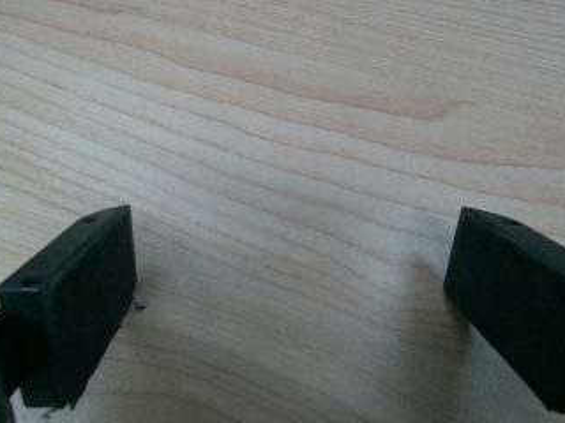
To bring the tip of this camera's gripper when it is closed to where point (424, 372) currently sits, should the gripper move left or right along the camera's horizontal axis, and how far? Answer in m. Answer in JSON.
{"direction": "right", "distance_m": 0.035}

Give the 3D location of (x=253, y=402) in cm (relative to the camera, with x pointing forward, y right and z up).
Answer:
(9.1, -0.7, -4.5)

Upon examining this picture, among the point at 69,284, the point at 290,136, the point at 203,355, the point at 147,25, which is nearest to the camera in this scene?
the point at 69,284

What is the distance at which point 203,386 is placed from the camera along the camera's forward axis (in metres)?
0.091

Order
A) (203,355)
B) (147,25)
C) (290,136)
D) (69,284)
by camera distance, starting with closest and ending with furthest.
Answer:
(69,284), (203,355), (290,136), (147,25)

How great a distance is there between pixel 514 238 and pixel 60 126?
13.1 centimetres

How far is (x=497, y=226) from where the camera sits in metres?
0.080

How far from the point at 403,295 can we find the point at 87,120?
0.370 feet

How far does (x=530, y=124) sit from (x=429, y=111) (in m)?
0.033

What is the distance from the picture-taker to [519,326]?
0.241 ft

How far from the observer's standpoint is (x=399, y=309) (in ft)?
0.338

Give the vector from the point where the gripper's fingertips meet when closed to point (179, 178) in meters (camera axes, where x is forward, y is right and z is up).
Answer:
(0.003, -0.032, 0.017)

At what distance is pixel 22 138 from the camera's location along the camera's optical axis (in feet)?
0.391

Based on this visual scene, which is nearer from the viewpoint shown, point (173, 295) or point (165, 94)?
point (173, 295)

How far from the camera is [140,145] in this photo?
12.1cm

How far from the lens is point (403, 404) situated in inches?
3.67

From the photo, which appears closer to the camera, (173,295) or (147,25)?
(173,295)

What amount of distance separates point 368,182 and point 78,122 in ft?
0.318

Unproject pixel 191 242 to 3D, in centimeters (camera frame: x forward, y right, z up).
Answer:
(10.7, -2.6, -0.9)

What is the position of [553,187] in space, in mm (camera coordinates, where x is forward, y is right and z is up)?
(123, 82, 7)

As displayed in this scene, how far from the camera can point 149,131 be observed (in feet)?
0.405

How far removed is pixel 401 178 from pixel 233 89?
6.4cm

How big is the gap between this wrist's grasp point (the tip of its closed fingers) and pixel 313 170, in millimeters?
23

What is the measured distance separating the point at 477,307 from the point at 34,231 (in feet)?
0.378

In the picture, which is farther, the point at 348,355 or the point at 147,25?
the point at 147,25

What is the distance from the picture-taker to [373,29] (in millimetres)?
151

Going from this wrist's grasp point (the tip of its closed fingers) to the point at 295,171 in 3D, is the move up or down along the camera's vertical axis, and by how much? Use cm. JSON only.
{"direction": "up", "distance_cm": 1.9}
